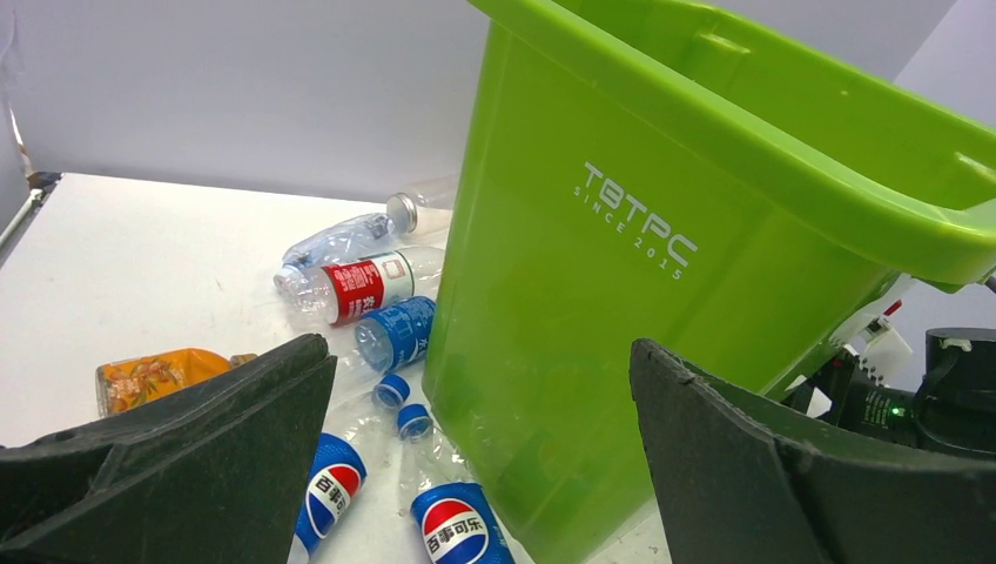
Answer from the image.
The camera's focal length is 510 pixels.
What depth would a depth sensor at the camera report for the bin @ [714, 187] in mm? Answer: 207 mm
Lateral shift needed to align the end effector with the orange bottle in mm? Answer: left by 268 mm
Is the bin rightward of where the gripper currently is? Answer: yes
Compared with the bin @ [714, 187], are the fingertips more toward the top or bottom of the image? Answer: bottom
